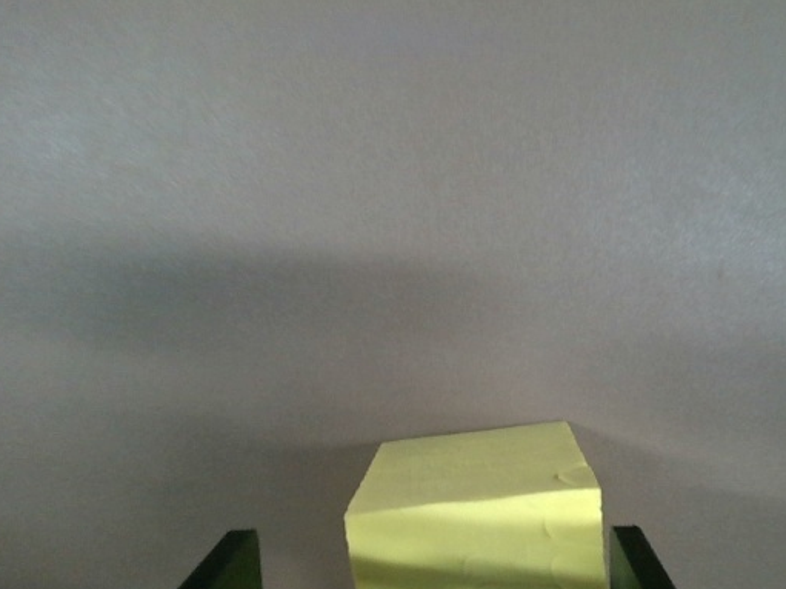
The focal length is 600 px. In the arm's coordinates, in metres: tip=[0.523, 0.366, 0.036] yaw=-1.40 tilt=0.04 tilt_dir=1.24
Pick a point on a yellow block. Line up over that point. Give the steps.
Yellow block: at (482, 565)
Going straight down, the gripper lands at: (436, 535)
Offset right in the picture ≈ 0.014 m
Offset up in the picture ≈ 0.003 m
Picture right, in the arm's axes = (cos(yaw), sin(yaw)) = (cos(-1.40), sin(-1.40)) = (0.170, -0.985)
Picture up, in the arm's axes = (-sin(yaw), cos(yaw)) = (0.985, 0.170)
Move = offset right · picture right + offset up · picture up = 0.014 · (0.170, -0.985) + 0.003 · (0.985, 0.170) = (0.005, -0.013) m
New position = tip + move = (0.523, 0.366) + (0.005, -0.013) = (0.528, 0.353) m
Length of the move = √(0.005² + (-0.013)²) = 0.014 m
Lined up to begin with (within 0.02 m)? 0.014 < 0.02, so yes
